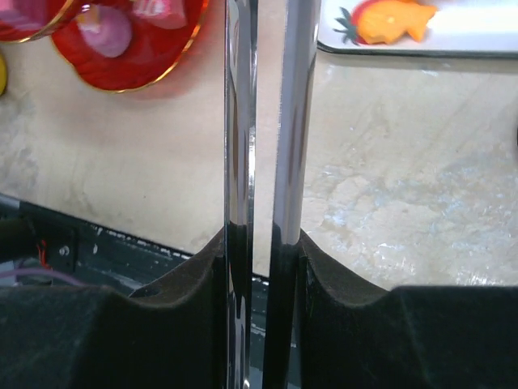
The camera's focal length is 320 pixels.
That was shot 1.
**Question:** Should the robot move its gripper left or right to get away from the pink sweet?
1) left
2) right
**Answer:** 2) right

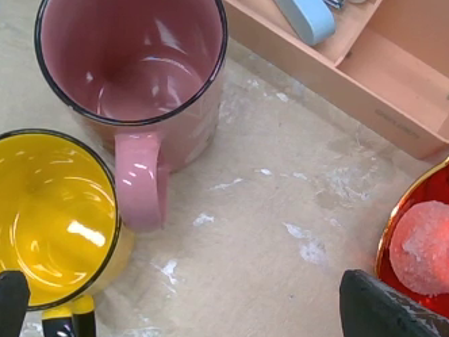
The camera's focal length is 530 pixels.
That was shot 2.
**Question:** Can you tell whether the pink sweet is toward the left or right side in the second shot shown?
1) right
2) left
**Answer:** 1) right

